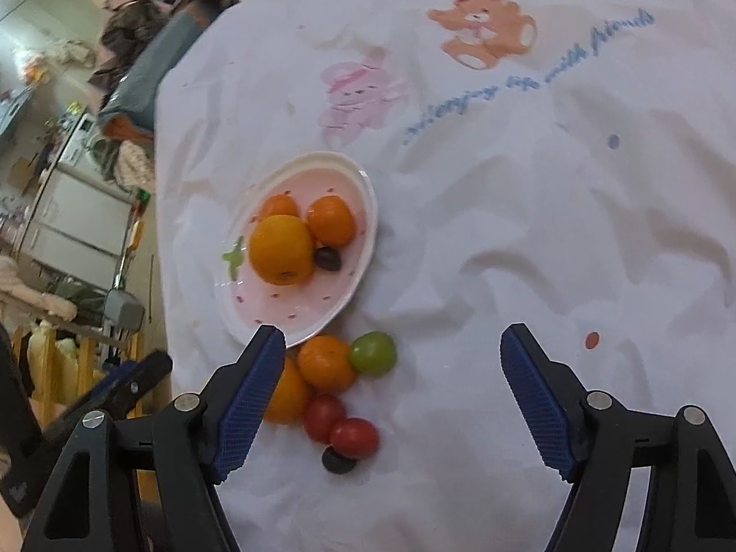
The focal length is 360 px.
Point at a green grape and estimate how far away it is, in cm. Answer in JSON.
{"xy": [372, 353], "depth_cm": 23.6}
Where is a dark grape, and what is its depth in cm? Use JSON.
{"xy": [339, 461], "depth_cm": 21.3}
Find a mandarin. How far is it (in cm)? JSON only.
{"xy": [325, 368], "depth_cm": 23.8}
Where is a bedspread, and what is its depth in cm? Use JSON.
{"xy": [609, 228], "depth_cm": 19.6}
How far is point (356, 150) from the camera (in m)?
0.348
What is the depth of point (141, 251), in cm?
189.9
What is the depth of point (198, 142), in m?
0.481
